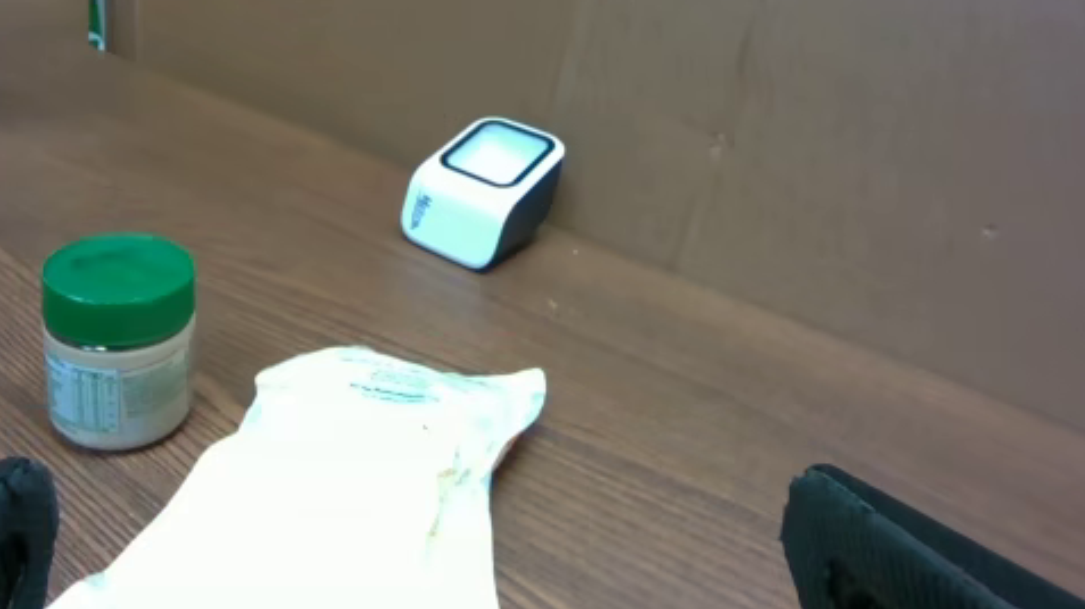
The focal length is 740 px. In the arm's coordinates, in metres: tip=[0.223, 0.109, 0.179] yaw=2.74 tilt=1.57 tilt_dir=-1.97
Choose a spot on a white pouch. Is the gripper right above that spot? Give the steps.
White pouch: at (319, 537)
Where the gripper would land: below the picture
Gap right in the picture ≈ -0.020 m
Gap up in the picture ≈ 0.141 m
Picture right, in the arm's axes = (cos(yaw), sin(yaw)) = (cos(2.74), sin(2.74)) = (-0.920, 0.391)
Picture up, in the arm's axes = (-sin(yaw), cos(yaw)) = (-0.391, -0.920)
Move = gap right × picture right + gap up × picture up = -0.020 × (-0.920, 0.391) + 0.141 × (-0.391, -0.920) = (-0.037, -0.138) m
Goal = tip + move = (0.223, 0.109) + (-0.037, -0.138) = (0.186, -0.029) m
Length of the move = √((-0.037)² + (-0.138)²) = 0.143 m
Lined up (within 0.02 m)? 0.143 ≥ 0.02, so no
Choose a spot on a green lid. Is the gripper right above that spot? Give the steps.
Green lid: at (117, 276)
Where the gripper would land: below the picture
Gap right in the picture ≈ -0.129 m
Gap up in the picture ≈ 0.217 m
Picture right, in the arm's axes = (cos(yaw), sin(yaw)) = (cos(2.74), sin(2.74)) = (-0.920, 0.391)
Picture up, in the arm's axes = (-sin(yaw), cos(yaw)) = (-0.391, -0.920)
Move = gap right × picture right + gap up × picture up = -0.129 × (-0.920, 0.391) + 0.217 × (-0.391, -0.920) = (0.034, -0.250) m
Goal = tip + move = (0.223, 0.109) + (0.034, -0.250) = (0.257, -0.141) m
Length of the move = √(0.034² + (-0.250)²) = 0.252 m
Lined up (within 0.02 m)? 0.252 ≥ 0.02, so no
